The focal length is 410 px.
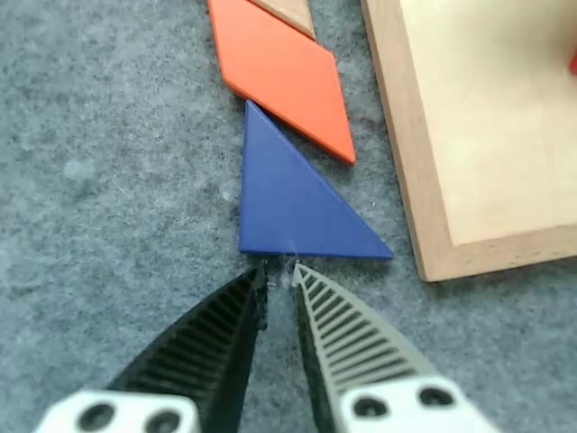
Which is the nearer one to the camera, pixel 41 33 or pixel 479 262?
pixel 479 262

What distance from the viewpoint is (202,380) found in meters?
0.08

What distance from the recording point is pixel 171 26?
0.14 m

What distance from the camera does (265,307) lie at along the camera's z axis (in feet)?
0.40

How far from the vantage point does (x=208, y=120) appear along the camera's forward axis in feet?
0.44

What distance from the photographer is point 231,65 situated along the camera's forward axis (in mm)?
127

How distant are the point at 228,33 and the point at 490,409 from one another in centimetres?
14.2

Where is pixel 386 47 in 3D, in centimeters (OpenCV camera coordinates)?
(3.0, -5.2, 12.5)

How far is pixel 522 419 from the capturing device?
125 millimetres

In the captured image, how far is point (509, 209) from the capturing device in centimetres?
12.6

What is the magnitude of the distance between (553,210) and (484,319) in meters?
0.04

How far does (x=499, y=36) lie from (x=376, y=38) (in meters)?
0.04

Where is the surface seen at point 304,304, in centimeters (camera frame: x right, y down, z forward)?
(0.4, 2.2, 10.1)

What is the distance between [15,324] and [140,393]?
87 millimetres

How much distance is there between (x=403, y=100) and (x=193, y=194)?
0.07 metres

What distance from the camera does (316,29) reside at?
0.14 m

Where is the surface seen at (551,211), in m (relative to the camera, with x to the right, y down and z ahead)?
(0.080, -0.001, 0.125)

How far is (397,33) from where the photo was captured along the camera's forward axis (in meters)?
0.12

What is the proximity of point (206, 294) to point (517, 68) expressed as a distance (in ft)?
0.40
